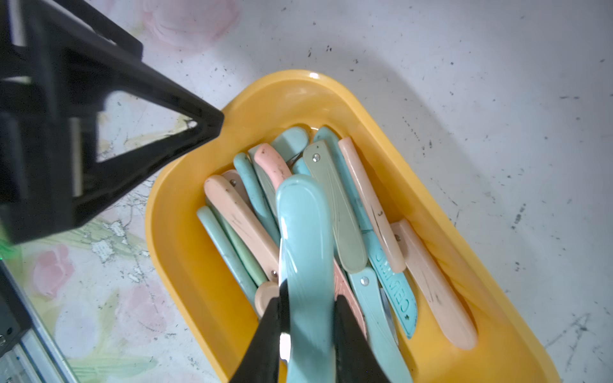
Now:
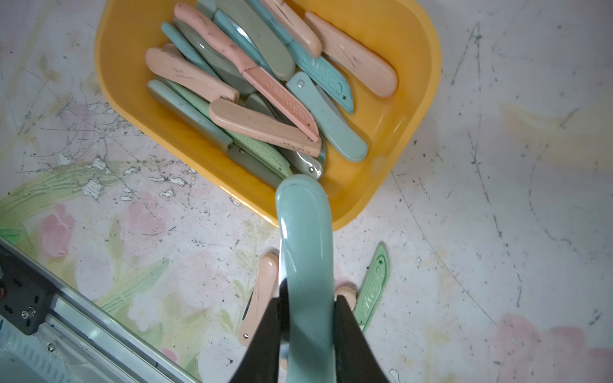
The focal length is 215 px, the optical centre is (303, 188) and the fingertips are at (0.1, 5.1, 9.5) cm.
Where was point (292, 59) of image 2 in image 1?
[365, 251]
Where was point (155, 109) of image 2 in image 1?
[194, 245]
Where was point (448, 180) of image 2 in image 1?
out of view
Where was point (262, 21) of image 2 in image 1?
[347, 201]
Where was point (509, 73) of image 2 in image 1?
out of view
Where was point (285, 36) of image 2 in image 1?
[366, 221]
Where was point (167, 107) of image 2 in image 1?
[211, 248]
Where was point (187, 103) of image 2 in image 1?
[235, 256]
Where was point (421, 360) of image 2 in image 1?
out of view
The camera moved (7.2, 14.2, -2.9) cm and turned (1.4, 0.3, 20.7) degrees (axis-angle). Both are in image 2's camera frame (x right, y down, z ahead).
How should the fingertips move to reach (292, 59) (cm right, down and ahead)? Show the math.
In image 1: (365, 251)
Lens distortion: small
Without the rotation = (365, 251) rotated by (-1.4, -0.3, -20.7) degrees = (383, 231)
Parallax in y = 231 - 59 = 172 px
Pixels from centre = 231 - 188 = 43 px
Depth = (focal length * move down - pixels from centre * move ahead) / parallax = (215 * 14.2 - 43 * (-2.9)) / 172 = (3053 - (-124.7)) / 172 = 3177.7 / 172 = 18.5 cm
Right of the camera: about -0.9 cm
Down from the camera: about -10.4 cm
From the fingertips = (right, down, depth) - fingertips = (-0.9, -10.4, 18.5) - (0.1, 5.1, 9.5) = (-1.0, -15.5, 9.0) cm
Is that point where the fingertips would close? no
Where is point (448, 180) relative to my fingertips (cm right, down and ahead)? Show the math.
In image 1: out of view, so can't triangulate
Depth: about 19.5 cm
Right of the camera = (x - centre x) * depth / focal length = (448 - 303) * 19.5 / 215 = 13.2 cm
Down from the camera = (y - centre y) * depth / focal length = (180 - 188) * 19.5 / 215 = -0.7 cm
From the fingertips = (right, down, depth) - fingertips = (13.2, -0.7, 19.5) - (0.1, 5.1, 9.5) = (13.1, -5.8, 10.0) cm
Is that point where the fingertips would close? no
